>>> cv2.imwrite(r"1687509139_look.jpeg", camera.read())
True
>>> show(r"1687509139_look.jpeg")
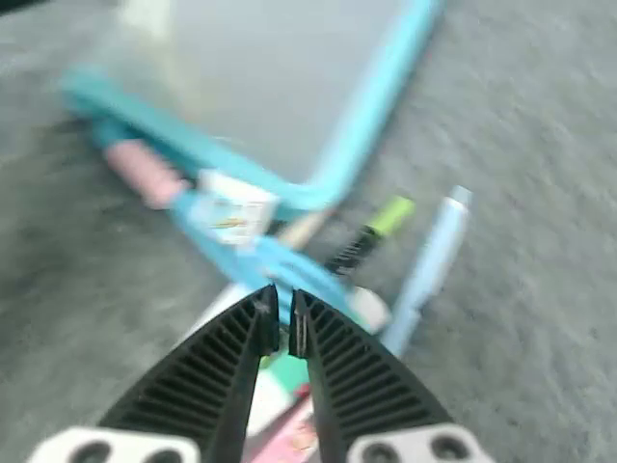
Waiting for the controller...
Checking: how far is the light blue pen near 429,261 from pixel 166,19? Around 7.1 inches
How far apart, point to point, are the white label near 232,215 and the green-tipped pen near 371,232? Around 2.8 inches
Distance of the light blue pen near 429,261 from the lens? Around 8.7 inches
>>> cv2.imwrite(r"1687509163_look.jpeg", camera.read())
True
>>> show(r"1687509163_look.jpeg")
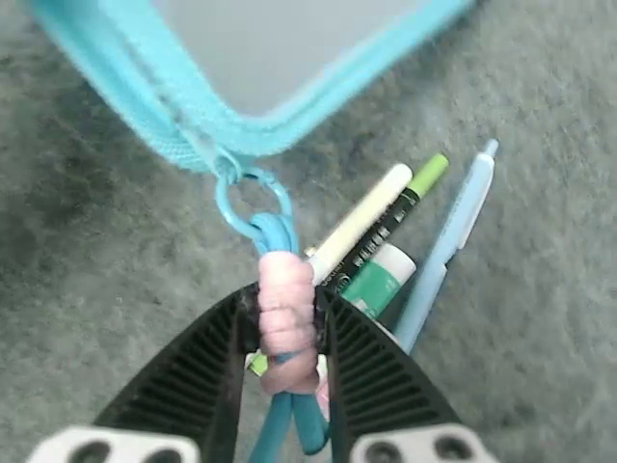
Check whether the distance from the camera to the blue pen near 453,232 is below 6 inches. No
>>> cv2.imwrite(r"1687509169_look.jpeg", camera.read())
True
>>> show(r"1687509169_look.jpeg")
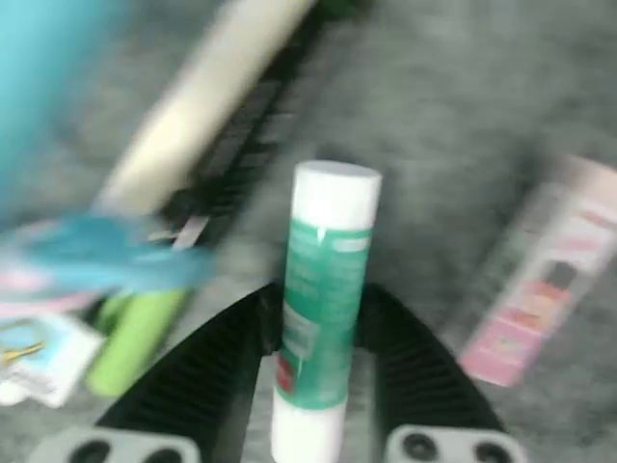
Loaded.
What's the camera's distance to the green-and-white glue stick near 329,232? Around 3.9 inches
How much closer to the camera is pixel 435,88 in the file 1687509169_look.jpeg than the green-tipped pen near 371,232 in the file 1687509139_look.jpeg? 4.5 inches
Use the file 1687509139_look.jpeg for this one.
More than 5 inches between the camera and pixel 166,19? Yes
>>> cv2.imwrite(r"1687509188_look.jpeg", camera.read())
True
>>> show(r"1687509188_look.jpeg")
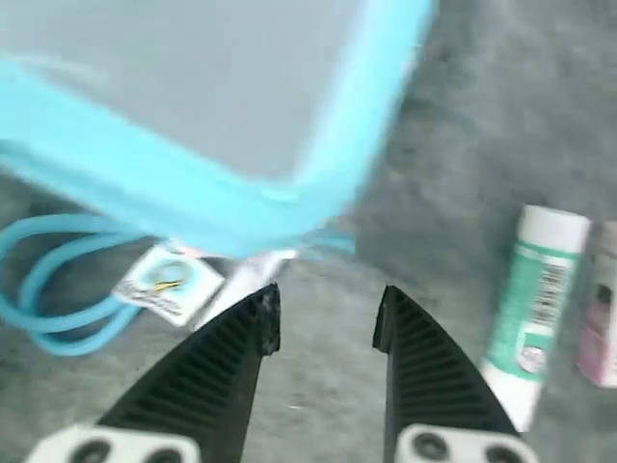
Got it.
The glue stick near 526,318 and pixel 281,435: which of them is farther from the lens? Pixel 281,435
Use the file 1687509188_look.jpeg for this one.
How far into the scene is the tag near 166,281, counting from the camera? Around 6.2 inches
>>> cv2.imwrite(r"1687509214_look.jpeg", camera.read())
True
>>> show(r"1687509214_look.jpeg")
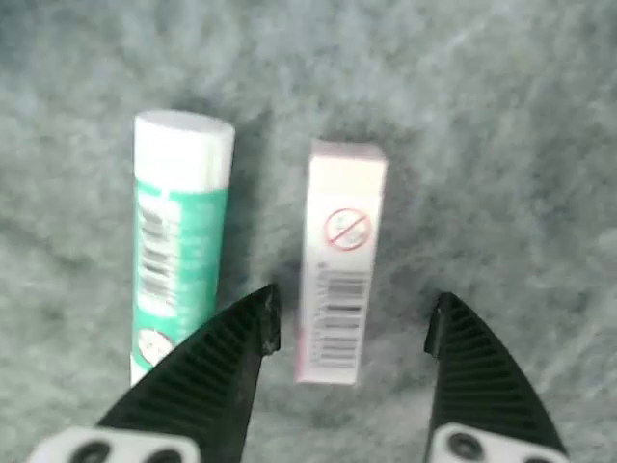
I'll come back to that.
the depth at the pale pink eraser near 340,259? Around 3.8 inches
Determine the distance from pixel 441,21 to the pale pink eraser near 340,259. Around 2.2 inches
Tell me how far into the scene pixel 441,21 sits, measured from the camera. Around 3.6 inches
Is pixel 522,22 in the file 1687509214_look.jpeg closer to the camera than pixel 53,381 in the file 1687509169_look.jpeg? Yes
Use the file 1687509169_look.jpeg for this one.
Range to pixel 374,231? Around 4.5 inches
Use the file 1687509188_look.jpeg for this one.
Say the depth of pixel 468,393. Around 3.5 inches
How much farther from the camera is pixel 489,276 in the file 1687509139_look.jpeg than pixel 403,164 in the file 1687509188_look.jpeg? 3.0 inches
